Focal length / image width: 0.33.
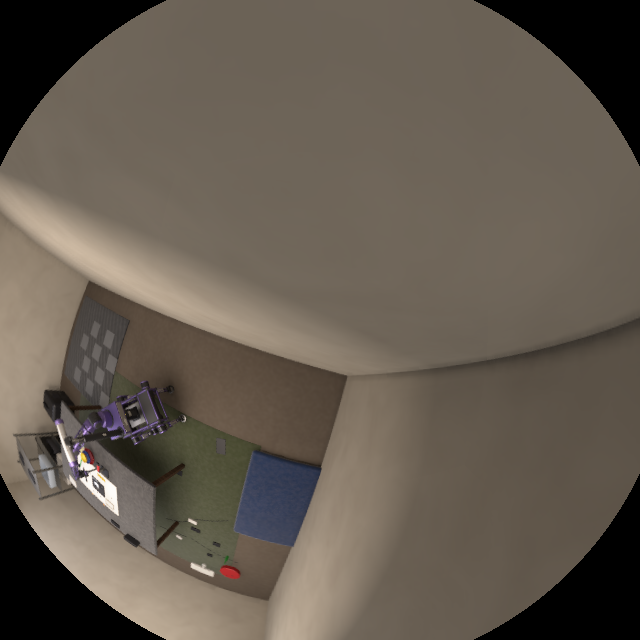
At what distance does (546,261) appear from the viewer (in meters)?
0.117

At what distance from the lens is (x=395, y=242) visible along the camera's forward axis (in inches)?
7.56

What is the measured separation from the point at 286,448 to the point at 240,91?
7.727 ft

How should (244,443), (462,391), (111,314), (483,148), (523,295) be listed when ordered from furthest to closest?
(111,314)
(244,443)
(462,391)
(523,295)
(483,148)

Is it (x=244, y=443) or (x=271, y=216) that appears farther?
(x=244, y=443)

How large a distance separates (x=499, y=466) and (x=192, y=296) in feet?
3.369

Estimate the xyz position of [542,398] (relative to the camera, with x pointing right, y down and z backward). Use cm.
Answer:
(43.4, 15.3, -23.3)

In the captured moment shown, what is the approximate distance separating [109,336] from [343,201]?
3.440 m

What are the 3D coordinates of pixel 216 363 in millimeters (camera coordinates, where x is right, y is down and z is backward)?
(-1100, 462, -2062)

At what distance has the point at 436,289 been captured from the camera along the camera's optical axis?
0.799 ft

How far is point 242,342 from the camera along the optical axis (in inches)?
76.30

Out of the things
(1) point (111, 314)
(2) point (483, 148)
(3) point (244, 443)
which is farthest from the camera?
(1) point (111, 314)

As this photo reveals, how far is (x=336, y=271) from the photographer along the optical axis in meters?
0.280

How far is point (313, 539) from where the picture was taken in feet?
3.528

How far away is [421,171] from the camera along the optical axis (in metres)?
0.111

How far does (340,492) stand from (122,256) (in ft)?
5.465

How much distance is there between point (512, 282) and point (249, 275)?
15.80 inches

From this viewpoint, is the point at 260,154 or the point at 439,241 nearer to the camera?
the point at 260,154

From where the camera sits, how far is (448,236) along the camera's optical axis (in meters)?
0.157

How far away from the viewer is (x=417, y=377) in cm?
80.0

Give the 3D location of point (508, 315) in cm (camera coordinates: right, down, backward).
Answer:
(27.6, -0.7, -22.8)

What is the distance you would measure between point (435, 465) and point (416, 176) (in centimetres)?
70.4

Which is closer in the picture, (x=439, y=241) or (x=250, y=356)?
(x=439, y=241)
